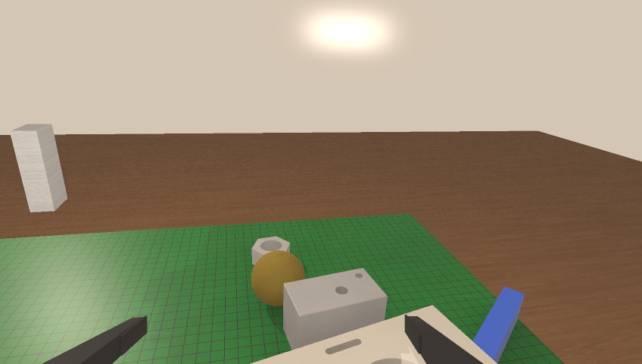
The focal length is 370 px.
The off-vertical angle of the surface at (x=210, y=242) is 90°.
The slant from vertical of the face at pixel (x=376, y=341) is 90°.
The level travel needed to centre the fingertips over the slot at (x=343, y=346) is 0.053 m.
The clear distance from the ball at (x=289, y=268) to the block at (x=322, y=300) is 0.011 m.
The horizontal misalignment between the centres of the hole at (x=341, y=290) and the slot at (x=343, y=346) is 0.061 m.
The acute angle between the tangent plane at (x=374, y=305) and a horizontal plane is 90°.
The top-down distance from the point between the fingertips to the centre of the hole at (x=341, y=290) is 0.109 m.
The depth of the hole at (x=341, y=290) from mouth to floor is 0.006 m.
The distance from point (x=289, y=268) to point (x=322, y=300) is 0.046 m.
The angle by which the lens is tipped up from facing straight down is 70°.
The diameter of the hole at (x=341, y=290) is 0.009 m.
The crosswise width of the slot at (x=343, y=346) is 0.004 m.
